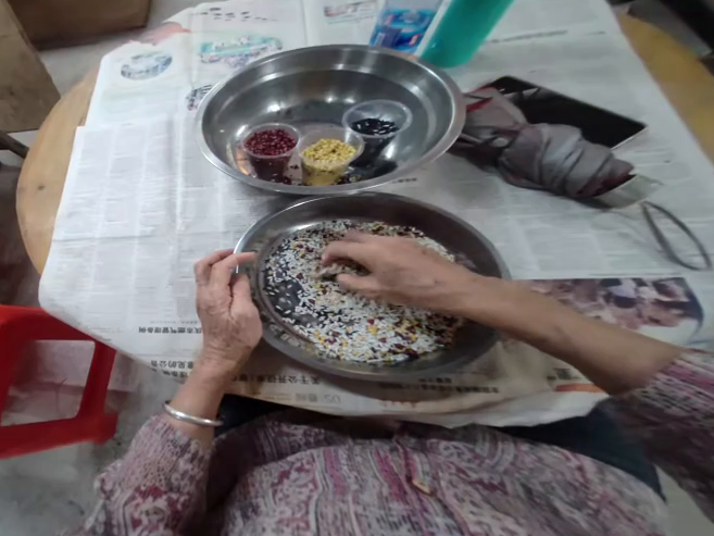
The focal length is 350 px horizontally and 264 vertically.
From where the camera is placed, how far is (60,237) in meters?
0.354

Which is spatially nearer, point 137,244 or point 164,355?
point 164,355

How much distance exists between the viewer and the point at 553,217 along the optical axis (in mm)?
506

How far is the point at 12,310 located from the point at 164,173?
37.7 cm

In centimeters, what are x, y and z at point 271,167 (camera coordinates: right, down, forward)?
(-8.6, -15.3, 40.2)

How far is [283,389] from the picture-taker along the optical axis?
362mm

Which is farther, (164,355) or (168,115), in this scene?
(168,115)

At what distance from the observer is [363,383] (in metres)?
0.388

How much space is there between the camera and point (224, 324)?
310 millimetres

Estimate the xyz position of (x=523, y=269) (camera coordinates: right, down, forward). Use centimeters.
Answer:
(14.7, 0.0, 47.8)

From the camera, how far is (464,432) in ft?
1.499

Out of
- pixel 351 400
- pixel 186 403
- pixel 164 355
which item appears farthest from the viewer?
pixel 351 400

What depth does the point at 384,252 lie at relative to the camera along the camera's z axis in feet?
1.150

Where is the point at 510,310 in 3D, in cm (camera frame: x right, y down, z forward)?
(9.3, 3.8, 32.8)

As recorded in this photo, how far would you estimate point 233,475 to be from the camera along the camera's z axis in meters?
0.339

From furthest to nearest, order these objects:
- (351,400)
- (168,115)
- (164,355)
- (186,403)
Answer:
(168,115) > (351,400) > (164,355) > (186,403)

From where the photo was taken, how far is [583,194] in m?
0.502

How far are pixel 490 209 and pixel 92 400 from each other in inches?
32.32

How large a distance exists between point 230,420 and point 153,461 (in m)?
0.138

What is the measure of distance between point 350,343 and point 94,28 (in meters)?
2.278

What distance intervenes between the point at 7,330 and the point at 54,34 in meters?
2.320

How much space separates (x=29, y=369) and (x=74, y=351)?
0.462 feet

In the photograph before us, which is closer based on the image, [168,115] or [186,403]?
[186,403]
